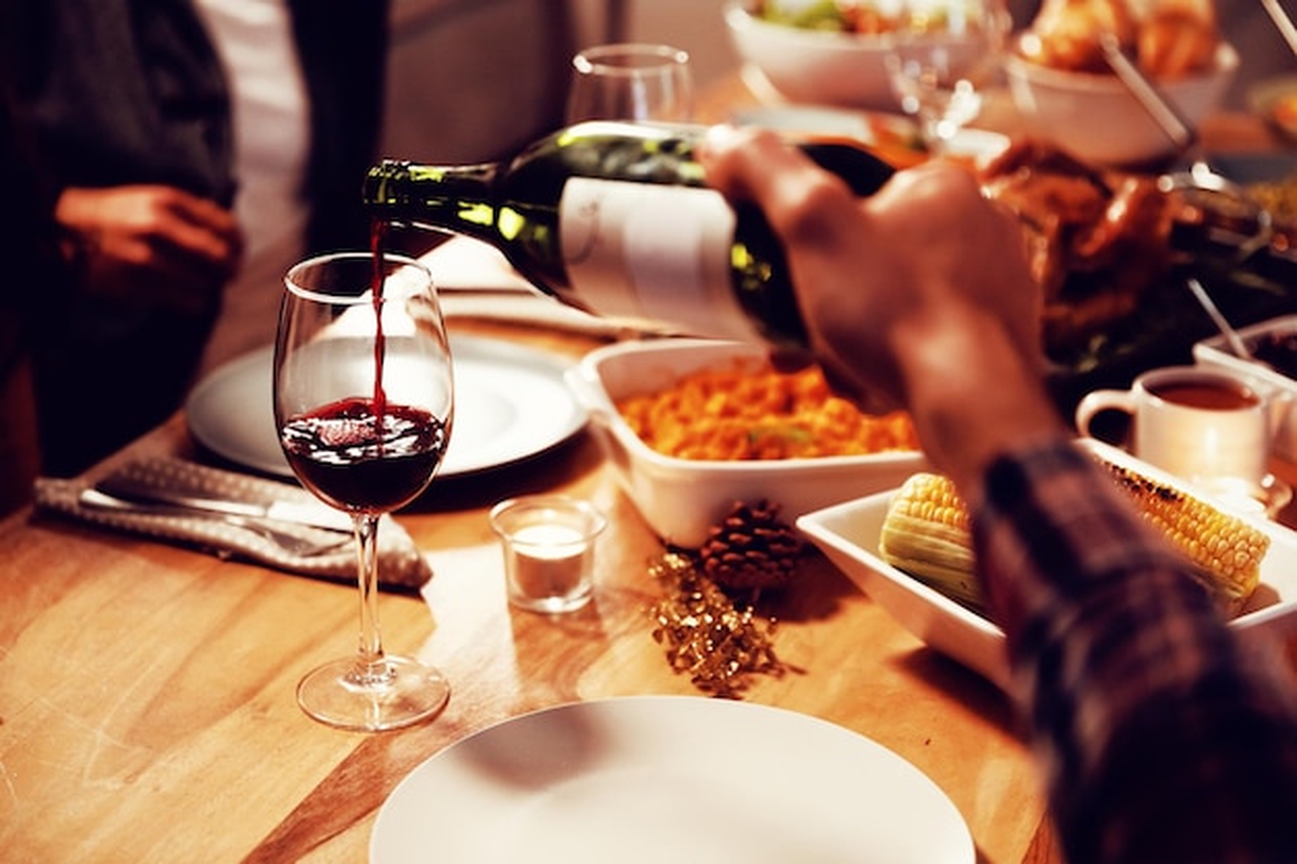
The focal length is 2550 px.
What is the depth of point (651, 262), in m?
1.135
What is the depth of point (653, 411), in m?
1.616
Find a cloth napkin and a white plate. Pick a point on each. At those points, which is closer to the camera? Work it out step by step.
Cloth napkin: pixel (239, 537), depth ≈ 150.5 cm
White plate: pixel (483, 407), depth ≈ 171.3 cm
Depths: 150.5 < 171.3
Closer to the camera: cloth napkin
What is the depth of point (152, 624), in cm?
143.5
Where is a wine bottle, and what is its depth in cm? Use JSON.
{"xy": [622, 226], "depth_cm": 114.3}
